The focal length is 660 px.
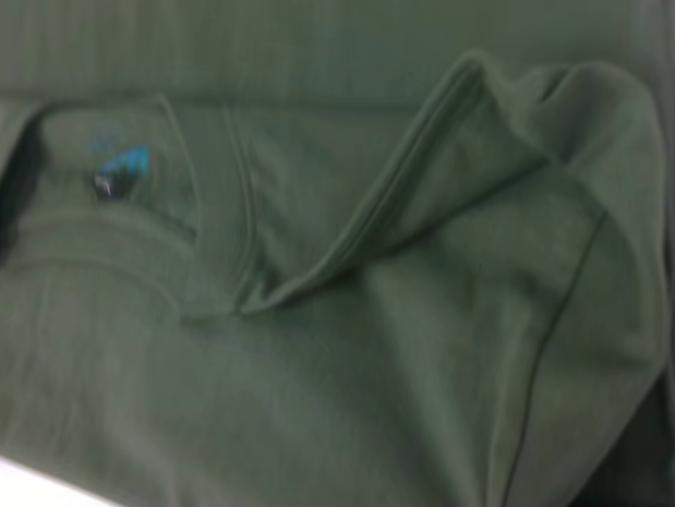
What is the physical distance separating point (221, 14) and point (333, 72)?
2.88 inches

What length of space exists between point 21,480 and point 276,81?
8.95 inches

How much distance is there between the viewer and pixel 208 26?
33.4 centimetres

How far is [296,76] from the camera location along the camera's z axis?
0.310m

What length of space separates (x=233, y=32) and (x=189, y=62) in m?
0.029

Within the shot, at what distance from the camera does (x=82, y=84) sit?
363mm

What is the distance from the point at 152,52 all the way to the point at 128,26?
0.024 meters

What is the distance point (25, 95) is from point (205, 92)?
0.397ft

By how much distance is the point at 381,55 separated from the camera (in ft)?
0.954

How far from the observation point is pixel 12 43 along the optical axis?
1.288ft

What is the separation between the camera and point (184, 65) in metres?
0.338

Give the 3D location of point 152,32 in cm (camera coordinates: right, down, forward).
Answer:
(-9.7, -11.6, 34.9)

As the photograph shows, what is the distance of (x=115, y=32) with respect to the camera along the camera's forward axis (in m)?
0.359

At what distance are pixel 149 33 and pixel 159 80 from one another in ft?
0.089

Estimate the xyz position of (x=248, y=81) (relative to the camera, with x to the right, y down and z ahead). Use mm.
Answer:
(-43, -83, 321)

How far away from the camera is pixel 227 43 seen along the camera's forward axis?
32.9cm

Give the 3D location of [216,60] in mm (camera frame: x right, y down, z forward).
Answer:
(-60, -96, 331)

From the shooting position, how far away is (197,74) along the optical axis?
13.16 inches
